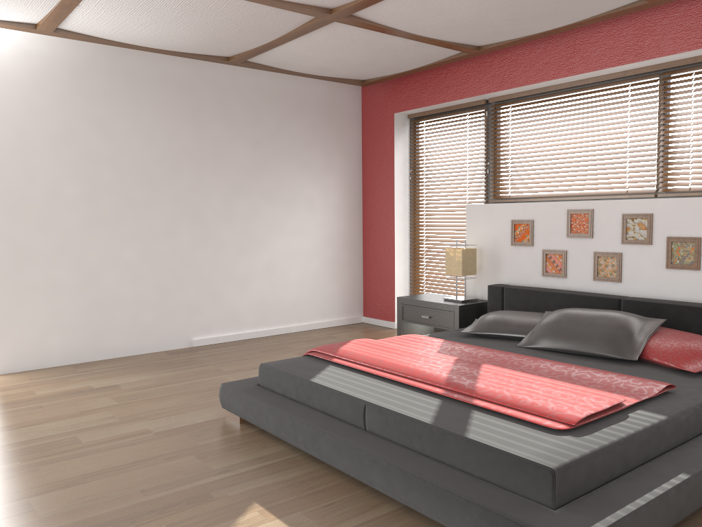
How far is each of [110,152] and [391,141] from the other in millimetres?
2582

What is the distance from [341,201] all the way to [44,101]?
110 inches

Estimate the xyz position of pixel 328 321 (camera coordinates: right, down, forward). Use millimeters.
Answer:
(-231, 583, 6116)

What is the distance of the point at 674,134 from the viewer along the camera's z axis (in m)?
4.07

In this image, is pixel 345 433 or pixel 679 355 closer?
pixel 345 433

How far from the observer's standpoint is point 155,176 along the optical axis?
4977 mm

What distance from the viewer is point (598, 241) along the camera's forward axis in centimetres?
418

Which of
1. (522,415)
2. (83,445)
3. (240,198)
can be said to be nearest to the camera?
(522,415)

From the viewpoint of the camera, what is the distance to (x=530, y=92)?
191 inches

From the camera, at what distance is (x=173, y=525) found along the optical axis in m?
2.18

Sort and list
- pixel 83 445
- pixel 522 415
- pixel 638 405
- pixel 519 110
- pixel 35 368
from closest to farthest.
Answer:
pixel 522 415, pixel 638 405, pixel 83 445, pixel 35 368, pixel 519 110

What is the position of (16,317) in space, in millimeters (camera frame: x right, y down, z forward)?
(-2426, 390, 4404)

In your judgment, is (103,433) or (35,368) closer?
(103,433)

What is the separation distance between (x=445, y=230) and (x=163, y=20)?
3.03 metres

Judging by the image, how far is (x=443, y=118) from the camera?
222 inches

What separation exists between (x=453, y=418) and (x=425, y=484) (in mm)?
341

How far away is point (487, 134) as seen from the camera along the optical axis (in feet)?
17.3

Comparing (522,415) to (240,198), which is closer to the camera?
(522,415)

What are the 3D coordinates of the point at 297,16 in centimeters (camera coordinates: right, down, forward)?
(-34, -157, 388)

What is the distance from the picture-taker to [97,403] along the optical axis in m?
3.66

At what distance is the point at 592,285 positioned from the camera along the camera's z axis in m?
4.23

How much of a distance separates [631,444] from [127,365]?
11.9 ft

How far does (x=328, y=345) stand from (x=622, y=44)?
9.22 feet
